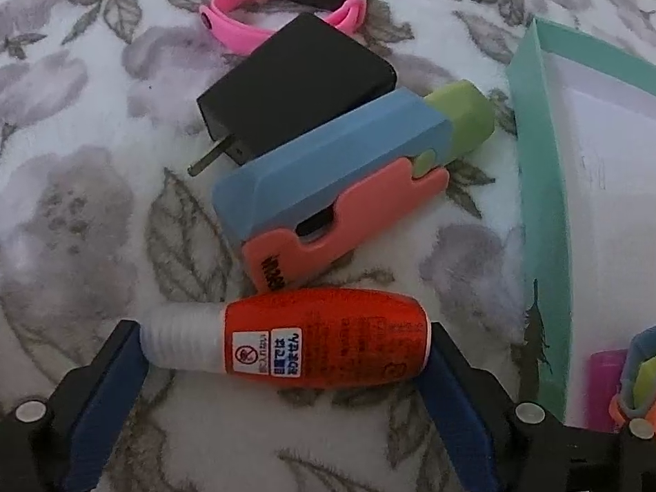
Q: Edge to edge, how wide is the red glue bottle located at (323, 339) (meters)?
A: 0.025 meters
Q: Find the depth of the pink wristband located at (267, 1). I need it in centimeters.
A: 18.0 centimeters
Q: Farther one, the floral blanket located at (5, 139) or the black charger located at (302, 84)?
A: The floral blanket
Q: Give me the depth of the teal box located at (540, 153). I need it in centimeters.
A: 12.1 centimeters
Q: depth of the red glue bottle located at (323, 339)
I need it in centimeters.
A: 9.9 centimeters
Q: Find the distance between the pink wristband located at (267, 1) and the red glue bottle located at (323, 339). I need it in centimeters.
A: 15.2 centimeters
